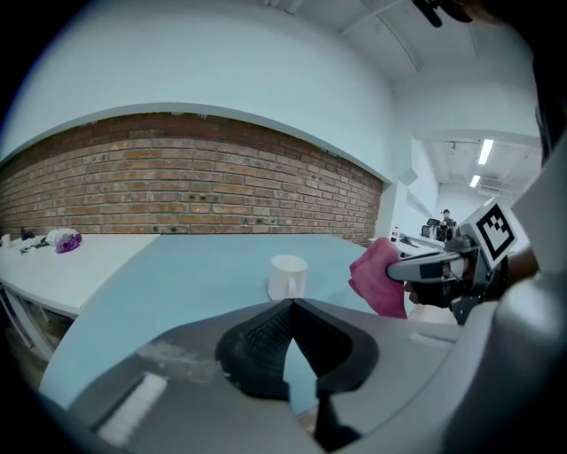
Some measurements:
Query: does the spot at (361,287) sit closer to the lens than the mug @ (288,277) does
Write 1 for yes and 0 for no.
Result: 1
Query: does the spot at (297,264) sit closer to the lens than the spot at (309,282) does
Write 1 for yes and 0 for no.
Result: 1
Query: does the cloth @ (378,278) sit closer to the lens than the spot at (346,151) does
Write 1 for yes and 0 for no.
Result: 1
